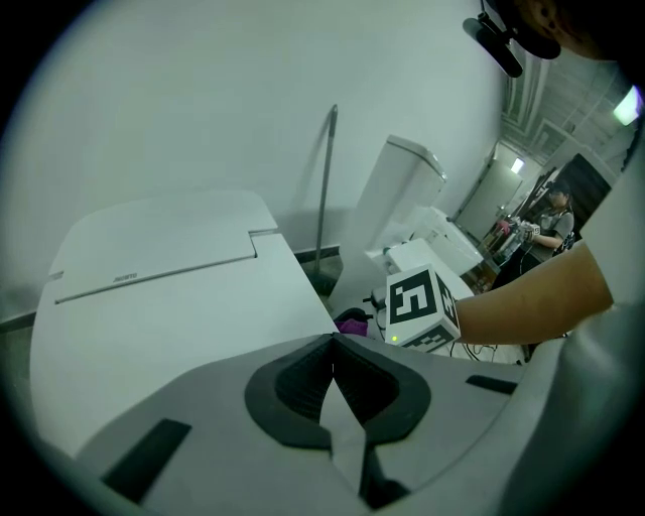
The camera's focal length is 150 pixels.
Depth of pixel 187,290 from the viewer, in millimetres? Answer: 127 millimeters
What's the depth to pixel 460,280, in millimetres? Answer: 506 millimeters
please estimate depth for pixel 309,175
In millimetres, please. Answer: 571 millimeters
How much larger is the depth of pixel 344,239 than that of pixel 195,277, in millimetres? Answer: 425 millimeters
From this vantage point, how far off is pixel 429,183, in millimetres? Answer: 416 millimeters
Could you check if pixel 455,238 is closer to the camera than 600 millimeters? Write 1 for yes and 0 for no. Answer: 0
